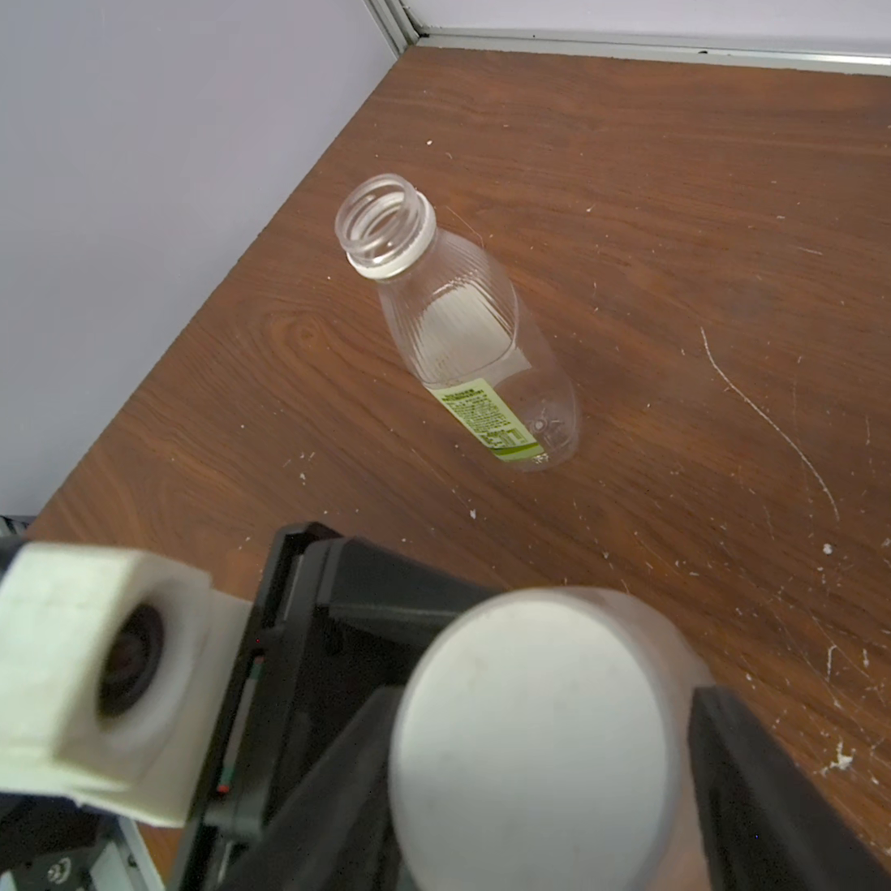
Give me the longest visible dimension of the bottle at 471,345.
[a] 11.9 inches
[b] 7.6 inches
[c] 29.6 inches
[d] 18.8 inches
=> b
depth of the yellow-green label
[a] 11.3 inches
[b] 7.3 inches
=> a
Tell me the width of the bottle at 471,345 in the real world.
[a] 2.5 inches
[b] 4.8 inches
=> a
